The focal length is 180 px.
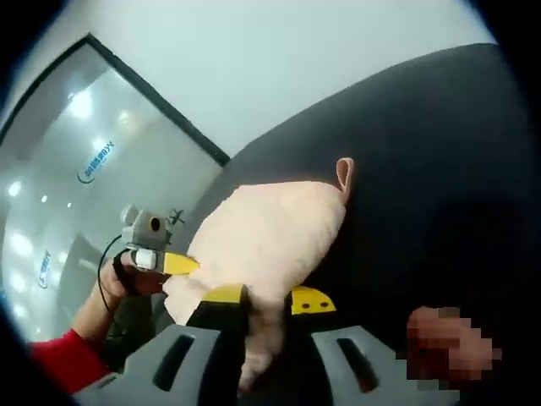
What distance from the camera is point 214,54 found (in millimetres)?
419

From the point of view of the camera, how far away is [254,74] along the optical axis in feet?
1.472

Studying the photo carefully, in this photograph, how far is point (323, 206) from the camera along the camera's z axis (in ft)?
0.394

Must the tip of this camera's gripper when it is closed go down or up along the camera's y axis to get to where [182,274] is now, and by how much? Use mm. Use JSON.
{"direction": "down", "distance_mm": 29}

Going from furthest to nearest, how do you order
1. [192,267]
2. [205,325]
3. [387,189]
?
[192,267]
[387,189]
[205,325]

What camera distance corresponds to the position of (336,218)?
118mm

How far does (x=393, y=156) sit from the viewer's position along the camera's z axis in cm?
12.8

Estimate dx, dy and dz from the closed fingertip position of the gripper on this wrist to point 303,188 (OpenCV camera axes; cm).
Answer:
(1.6, -6.7, 1.2)

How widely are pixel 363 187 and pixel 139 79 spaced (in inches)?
43.99

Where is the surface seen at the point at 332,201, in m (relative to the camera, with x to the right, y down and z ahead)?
(0.045, -0.001, 0.122)

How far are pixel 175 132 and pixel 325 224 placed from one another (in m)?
0.932

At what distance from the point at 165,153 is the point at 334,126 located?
0.801 metres

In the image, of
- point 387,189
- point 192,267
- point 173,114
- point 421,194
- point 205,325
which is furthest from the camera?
point 173,114

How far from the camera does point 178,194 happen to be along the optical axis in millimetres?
791

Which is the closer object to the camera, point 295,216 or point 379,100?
point 295,216

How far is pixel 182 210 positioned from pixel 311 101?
729 millimetres

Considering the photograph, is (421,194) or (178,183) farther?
(178,183)

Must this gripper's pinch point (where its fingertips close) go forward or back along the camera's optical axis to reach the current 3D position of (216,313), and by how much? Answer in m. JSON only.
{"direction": "back", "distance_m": 0.054}

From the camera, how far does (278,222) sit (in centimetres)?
13.4

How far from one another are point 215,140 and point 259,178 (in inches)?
24.86

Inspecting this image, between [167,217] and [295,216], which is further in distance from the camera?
[167,217]

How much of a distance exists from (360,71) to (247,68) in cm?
33.6

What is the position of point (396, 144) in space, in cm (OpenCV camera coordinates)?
(12.2, -5.6, 13.2)

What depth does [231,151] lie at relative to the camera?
34.28 inches

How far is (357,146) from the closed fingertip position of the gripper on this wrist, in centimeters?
15.6

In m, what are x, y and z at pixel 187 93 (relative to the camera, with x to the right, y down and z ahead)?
(-0.366, -0.485, 0.624)

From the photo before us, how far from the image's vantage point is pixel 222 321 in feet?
0.220
